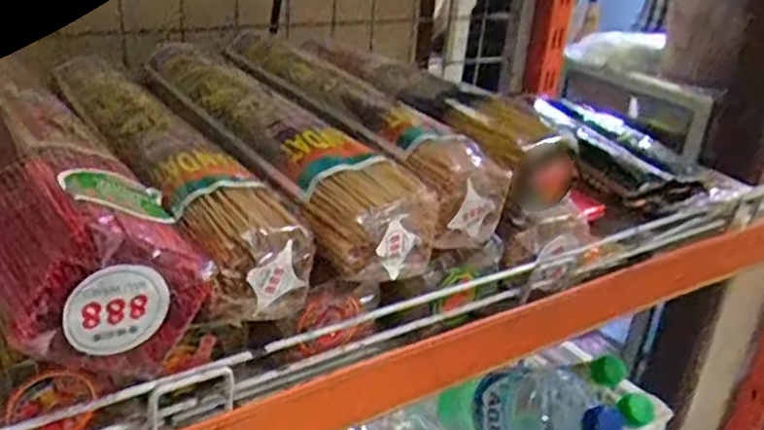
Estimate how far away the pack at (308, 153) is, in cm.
43.3
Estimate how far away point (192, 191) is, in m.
0.379
